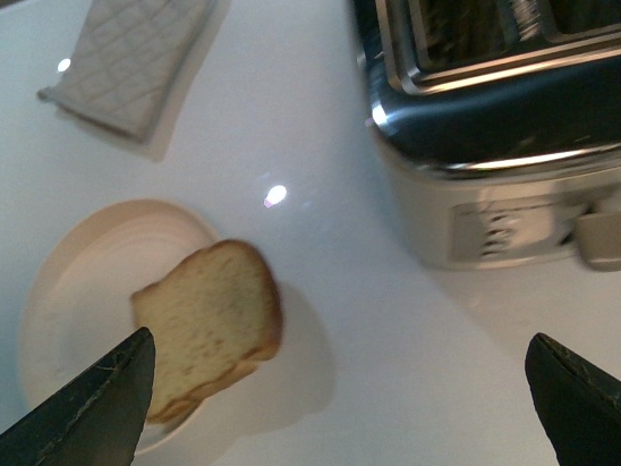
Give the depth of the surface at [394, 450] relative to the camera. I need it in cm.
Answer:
roughly 32.5 centimeters
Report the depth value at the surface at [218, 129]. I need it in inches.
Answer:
roughly 18.6 inches
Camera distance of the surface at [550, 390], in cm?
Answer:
roughly 9.2 centimeters
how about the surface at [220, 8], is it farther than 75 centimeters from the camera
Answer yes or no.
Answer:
no
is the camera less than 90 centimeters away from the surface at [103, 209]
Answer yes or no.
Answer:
yes
